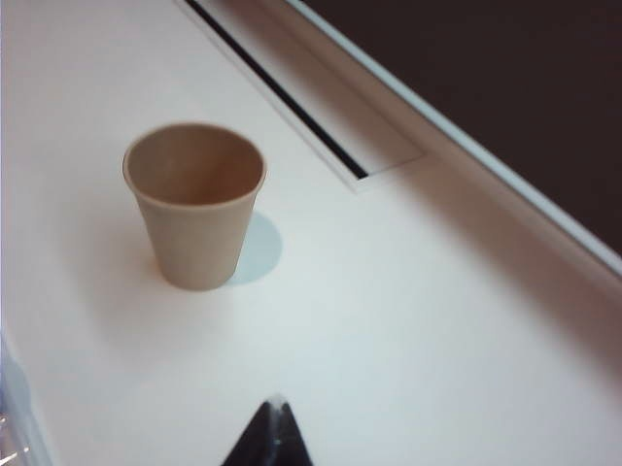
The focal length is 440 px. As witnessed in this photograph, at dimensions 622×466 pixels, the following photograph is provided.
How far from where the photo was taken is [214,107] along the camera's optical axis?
1.427ft

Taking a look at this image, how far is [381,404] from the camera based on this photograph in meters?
0.27

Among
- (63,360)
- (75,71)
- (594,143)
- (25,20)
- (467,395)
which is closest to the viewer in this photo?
(63,360)

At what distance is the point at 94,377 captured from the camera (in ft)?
0.82

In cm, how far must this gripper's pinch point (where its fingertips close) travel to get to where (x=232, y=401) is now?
17.4

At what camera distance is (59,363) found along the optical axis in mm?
250

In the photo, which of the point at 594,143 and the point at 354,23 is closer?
the point at 594,143

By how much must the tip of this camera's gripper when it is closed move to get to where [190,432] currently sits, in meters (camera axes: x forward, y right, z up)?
(0.144, -0.059, -0.071)

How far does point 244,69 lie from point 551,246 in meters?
0.36

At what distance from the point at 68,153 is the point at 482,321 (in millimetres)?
347

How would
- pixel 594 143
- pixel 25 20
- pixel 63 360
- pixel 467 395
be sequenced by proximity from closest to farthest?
pixel 63 360 < pixel 467 395 < pixel 594 143 < pixel 25 20

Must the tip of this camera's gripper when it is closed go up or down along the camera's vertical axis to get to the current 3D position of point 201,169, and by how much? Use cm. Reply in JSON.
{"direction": "up", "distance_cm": 7.8}

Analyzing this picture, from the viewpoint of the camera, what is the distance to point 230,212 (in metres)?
0.24

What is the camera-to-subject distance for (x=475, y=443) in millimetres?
266

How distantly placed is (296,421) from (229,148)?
0.17 meters

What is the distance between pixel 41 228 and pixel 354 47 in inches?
17.00

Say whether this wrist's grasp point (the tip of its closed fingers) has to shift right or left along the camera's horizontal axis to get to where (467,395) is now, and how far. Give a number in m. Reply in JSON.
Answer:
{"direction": "right", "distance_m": 0.106}

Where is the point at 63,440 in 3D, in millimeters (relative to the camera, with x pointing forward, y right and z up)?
(225, -129, -106)

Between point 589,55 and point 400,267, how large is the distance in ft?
0.71

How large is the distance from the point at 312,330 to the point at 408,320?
7.1 centimetres

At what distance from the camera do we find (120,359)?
0.26 meters

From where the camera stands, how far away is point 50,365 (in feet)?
0.81

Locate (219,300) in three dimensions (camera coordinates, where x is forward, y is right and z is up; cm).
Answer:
(29.6, -6.5, -4.6)

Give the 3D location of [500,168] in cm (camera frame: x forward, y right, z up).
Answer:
(46.2, 19.1, 6.6)

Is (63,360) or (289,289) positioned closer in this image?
(63,360)

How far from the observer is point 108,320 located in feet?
0.89

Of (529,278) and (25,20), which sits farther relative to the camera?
(25,20)
